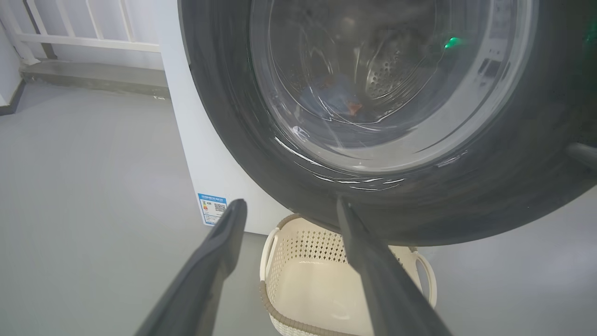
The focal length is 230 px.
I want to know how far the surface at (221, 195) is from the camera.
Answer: 516 mm
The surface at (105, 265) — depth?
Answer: 503 mm
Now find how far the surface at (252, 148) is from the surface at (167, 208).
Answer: 432 mm
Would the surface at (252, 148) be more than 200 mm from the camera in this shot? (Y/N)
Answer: Y
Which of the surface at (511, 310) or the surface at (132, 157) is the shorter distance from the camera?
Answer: the surface at (511, 310)
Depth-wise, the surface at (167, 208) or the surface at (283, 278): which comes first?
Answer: the surface at (283, 278)
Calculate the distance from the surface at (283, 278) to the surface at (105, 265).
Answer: 411 mm
